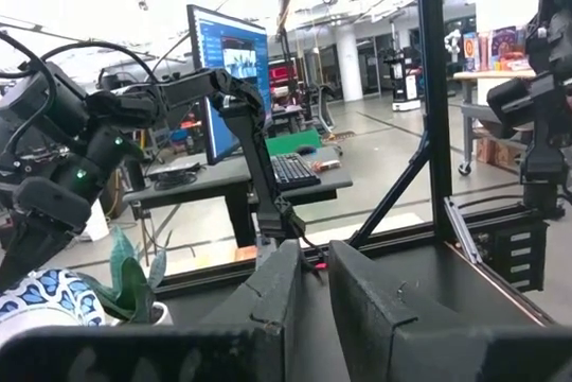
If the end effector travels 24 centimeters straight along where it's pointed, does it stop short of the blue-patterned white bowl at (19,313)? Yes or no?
No

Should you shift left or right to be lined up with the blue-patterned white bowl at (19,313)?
Left

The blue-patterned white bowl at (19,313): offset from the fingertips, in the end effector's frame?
Left: 27.7 centimeters / down: 17.4 centimeters / forward: 18.4 centimeters

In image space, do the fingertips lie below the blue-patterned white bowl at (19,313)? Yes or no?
No

